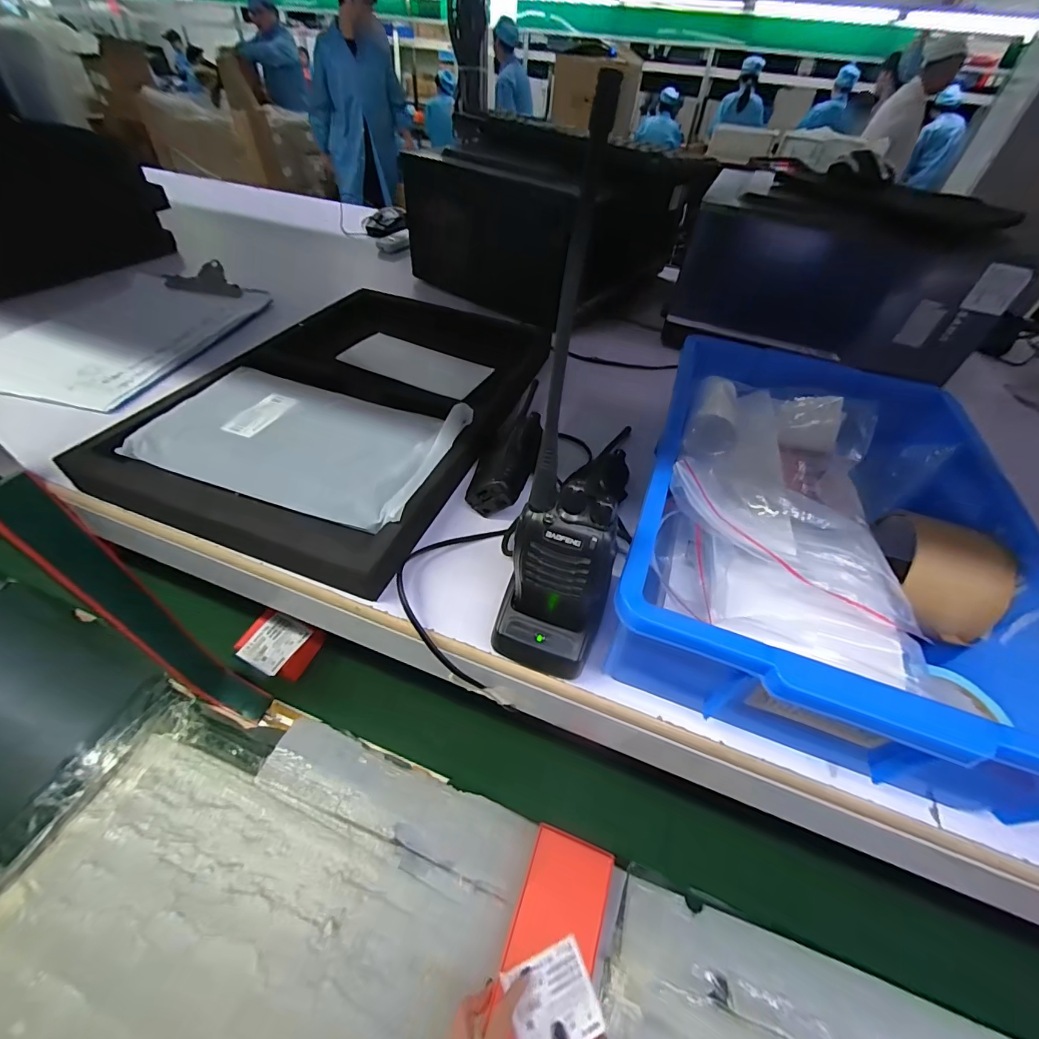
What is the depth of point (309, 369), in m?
0.428
